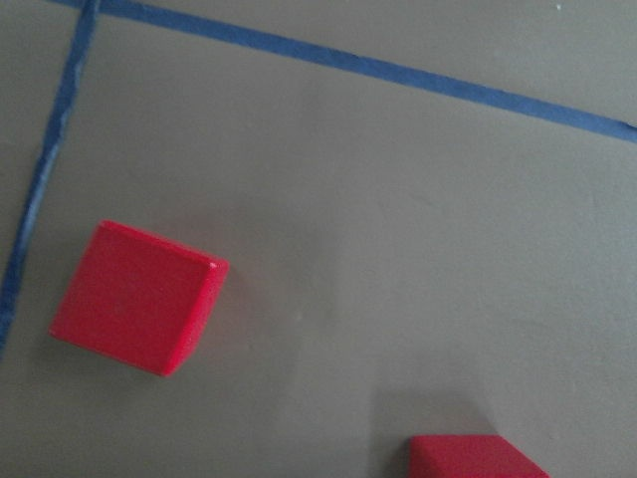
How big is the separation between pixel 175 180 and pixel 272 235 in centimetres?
5.7

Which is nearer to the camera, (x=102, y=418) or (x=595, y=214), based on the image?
(x=102, y=418)

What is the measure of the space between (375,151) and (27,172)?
0.590 feet

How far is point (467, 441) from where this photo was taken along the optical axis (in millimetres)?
243

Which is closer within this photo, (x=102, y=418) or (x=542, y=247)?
(x=102, y=418)

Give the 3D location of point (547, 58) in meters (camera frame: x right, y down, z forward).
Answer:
(0.131, -0.105, 0.264)

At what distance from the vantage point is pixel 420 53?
257 mm

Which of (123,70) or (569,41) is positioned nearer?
(123,70)

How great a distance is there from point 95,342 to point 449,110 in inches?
8.28

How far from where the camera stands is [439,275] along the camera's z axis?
250 millimetres

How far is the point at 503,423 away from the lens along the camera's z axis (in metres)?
0.249

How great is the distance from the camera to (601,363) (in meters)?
0.256

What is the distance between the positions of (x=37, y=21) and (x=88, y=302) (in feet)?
0.517

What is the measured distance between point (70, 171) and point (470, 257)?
21.4 centimetres

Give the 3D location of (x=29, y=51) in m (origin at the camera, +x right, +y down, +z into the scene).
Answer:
(-0.150, -0.098, 0.238)

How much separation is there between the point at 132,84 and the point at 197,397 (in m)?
0.165

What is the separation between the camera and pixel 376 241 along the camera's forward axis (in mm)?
247

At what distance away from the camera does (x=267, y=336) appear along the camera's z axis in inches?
9.40

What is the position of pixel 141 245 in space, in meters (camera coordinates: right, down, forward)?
(-0.073, 0.002, 0.191)

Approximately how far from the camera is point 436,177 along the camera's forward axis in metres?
0.252

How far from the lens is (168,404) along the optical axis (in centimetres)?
23.1
